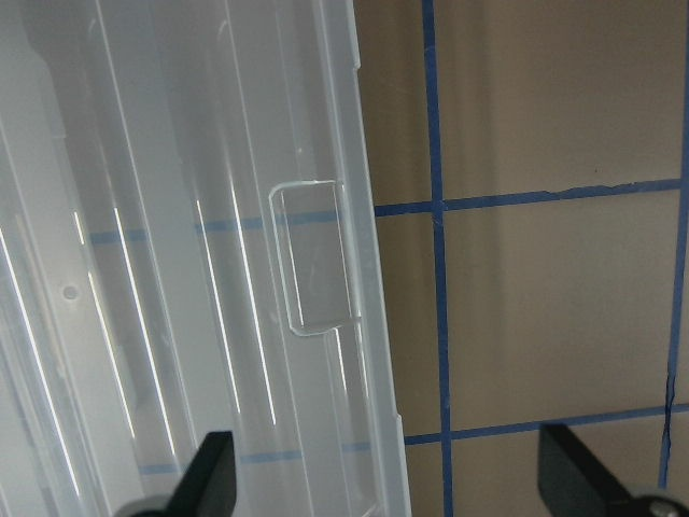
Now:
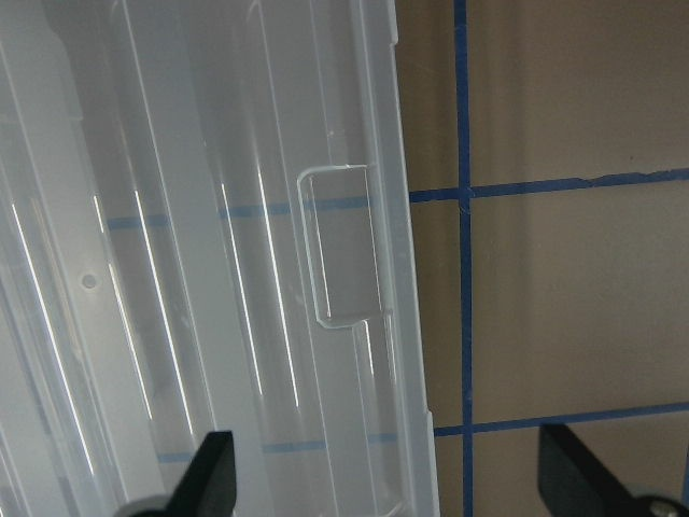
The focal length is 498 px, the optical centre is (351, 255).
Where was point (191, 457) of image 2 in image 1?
[171, 465]
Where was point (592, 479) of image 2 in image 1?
on the gripper
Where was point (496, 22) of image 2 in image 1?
[463, 41]
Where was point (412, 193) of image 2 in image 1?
[384, 206]
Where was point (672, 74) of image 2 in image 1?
[634, 90]
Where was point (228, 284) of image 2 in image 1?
[207, 296]
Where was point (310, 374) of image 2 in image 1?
[287, 383]
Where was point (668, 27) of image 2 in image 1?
[629, 45]
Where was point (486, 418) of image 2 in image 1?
[464, 425]
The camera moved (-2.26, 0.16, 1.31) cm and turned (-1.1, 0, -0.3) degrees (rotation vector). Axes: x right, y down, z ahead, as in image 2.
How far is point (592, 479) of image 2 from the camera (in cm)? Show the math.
Same point in image 1: it moves with the camera, so can't triangulate
Depth by eye ≈ 11.5 cm
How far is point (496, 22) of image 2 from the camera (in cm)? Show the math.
Same point in image 1: (463, 41)
Lens distortion: small
Corrected for the turn = (463, 41) rotated by (1.1, 0, 0.3) degrees = (465, 30)
Parallax in x = 465 − 496 = -31 px
Pixels from centre = 465 − 351 = 114 px
Depth = (focal length × move right − pixels from centre × move ahead) / parallax = (498 × (-2.26) − 114 × 1.31) / (-31) = (-1125.48 − 149.34) / (-31) = -1274.82 / (-31) = 41.1 cm
